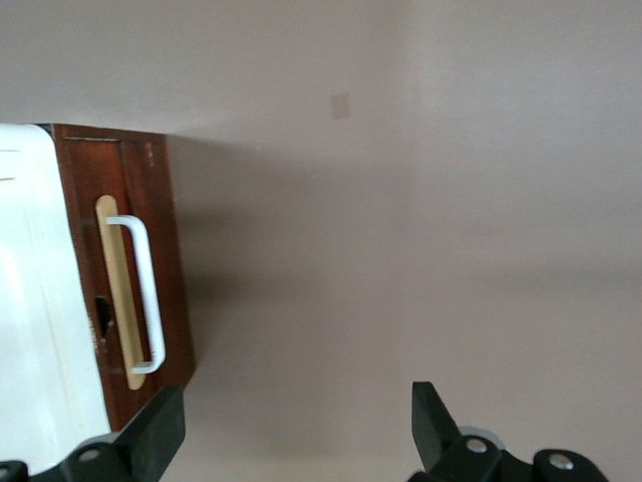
the handle seen at (x=146, y=291) observed depth (centimetres)	39.1
closest between the surface at (x=236, y=129) and the surface at (x=620, y=422)	surface at (x=236, y=129)
depth of the surface at (x=444, y=244) (centimetres)	54.0
nearer to lens (the surface at (x=46, y=374) / the surface at (x=98, y=415))	surface at (x=46, y=374)
the surface at (x=407, y=317) range from camera (centimetres)	56.9
